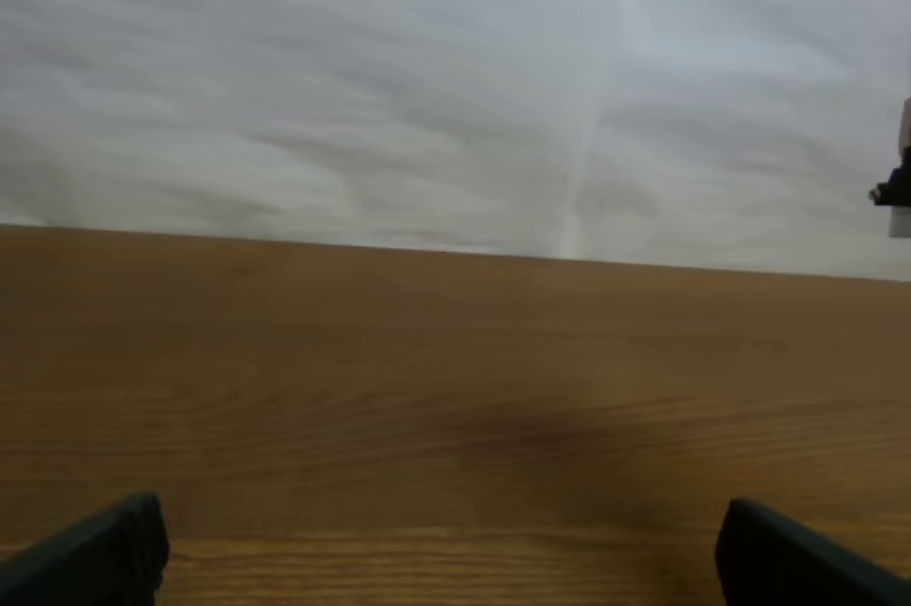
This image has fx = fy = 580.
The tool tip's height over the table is 6.8 in.
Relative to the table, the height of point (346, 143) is 4.1 in.
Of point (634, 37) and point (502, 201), point (502, 201) is lower.
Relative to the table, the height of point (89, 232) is 0.0 in.
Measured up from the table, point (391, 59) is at 7.4 in.
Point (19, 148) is 3.0 in above the table.
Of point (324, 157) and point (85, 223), point (324, 157) is higher.
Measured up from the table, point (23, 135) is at 3.5 in.
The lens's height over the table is 9.9 in.
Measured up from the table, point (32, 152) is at 2.8 in.
